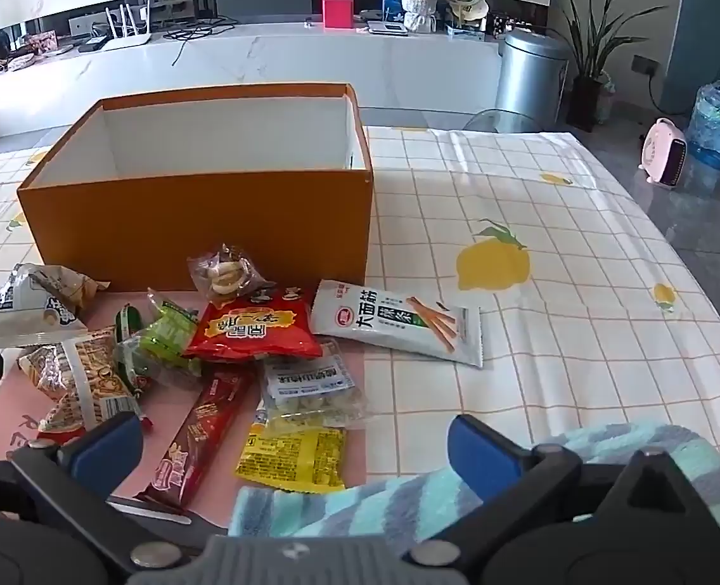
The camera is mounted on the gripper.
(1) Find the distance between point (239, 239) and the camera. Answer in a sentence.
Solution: Relative to the camera, point (239, 239) sits at a depth of 36.4 cm.
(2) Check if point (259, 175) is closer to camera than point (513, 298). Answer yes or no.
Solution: Yes
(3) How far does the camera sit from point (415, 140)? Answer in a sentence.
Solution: The distance between the camera and point (415, 140) comes out to 63.9 cm.
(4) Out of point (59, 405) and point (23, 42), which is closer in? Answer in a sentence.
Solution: Between point (59, 405) and point (23, 42), the one more in the foreground is point (59, 405).
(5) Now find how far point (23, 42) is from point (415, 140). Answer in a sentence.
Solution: distance from point (415, 140) to point (23, 42) is roughly 207.9 cm
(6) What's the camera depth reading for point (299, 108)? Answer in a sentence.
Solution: The range from the camera to point (299, 108) is 49.5 cm.
